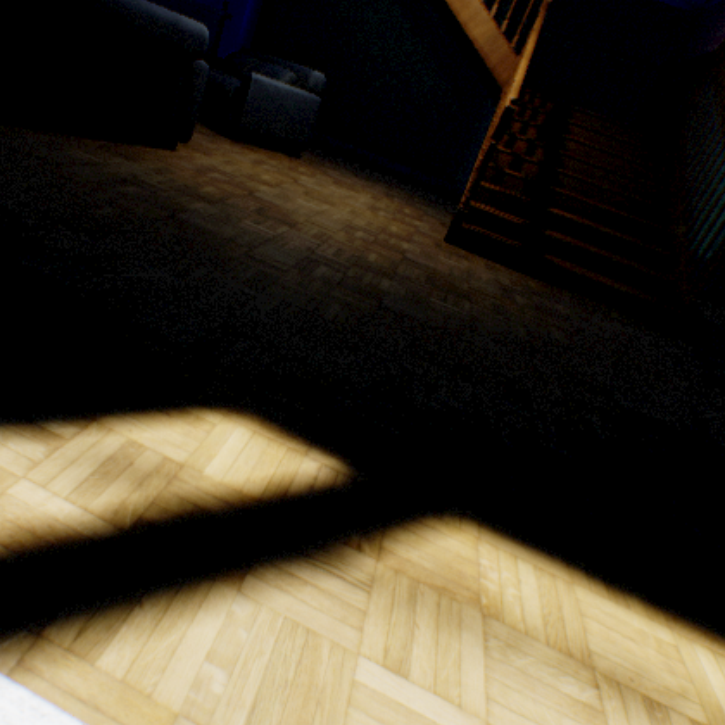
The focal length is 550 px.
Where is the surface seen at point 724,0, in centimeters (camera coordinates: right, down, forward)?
(461, -470, 746)

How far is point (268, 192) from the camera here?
170 inches

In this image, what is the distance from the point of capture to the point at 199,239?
108 inches

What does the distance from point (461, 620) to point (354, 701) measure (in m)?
0.35

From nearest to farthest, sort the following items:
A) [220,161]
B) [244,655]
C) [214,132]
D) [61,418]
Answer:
[244,655], [61,418], [220,161], [214,132]

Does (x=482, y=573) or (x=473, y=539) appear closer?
(x=482, y=573)

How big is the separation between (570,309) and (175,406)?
371 cm

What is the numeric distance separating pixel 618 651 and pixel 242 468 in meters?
0.95

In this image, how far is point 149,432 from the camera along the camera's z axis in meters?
1.35

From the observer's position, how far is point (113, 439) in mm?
1279

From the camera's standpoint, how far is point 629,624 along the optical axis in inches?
59.0

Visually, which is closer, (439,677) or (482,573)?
(439,677)

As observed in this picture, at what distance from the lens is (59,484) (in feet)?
3.63

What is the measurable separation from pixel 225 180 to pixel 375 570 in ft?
11.8

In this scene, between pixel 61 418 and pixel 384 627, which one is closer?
pixel 384 627

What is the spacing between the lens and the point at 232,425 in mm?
1516

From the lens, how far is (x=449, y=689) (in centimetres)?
111

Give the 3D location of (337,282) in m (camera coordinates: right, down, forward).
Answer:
(-0.15, -0.44, 2.96)

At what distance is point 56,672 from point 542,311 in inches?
150

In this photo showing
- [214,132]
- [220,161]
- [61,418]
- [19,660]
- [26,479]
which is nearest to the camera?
[19,660]

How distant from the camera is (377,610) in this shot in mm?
1193

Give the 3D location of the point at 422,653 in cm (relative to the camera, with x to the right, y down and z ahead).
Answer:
(11, 56, 115)

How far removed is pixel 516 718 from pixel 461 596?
26 centimetres
